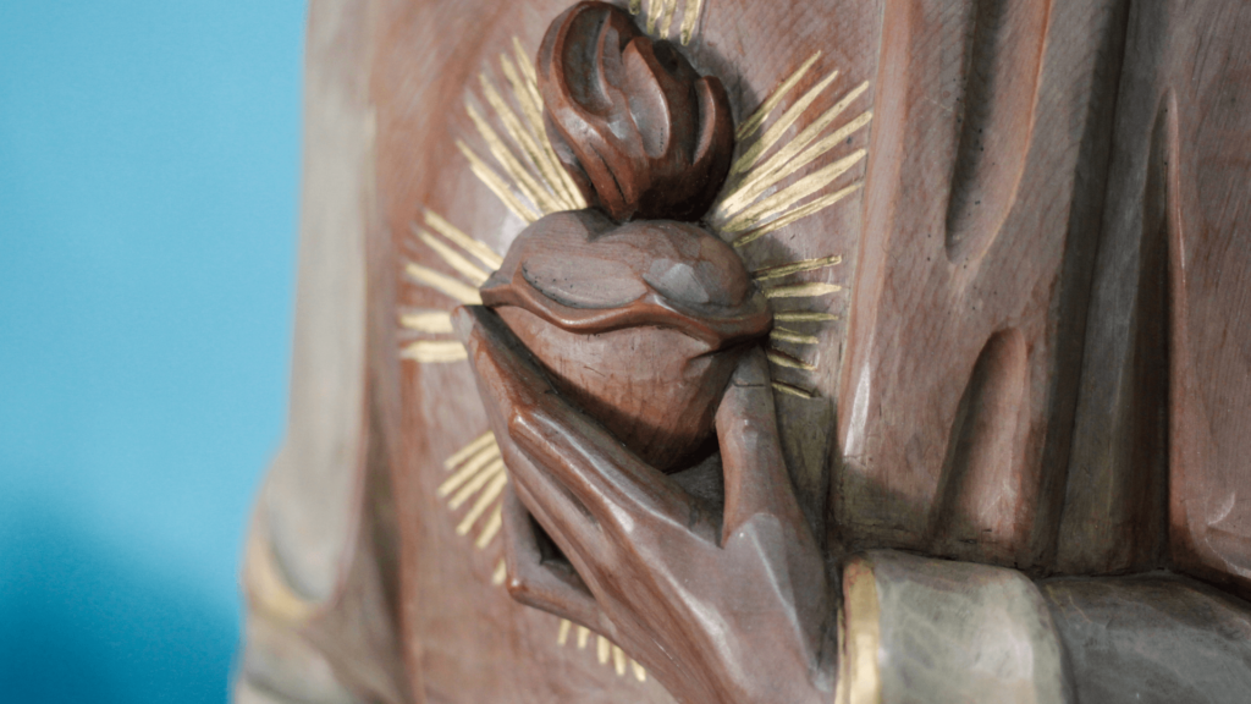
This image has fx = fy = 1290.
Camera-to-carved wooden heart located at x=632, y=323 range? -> 0.323 m
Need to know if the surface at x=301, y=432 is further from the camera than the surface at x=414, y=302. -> Yep
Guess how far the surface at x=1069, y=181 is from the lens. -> 0.313 m
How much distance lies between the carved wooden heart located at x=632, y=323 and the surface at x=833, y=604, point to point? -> 0.084 m
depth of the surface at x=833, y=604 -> 0.306 m
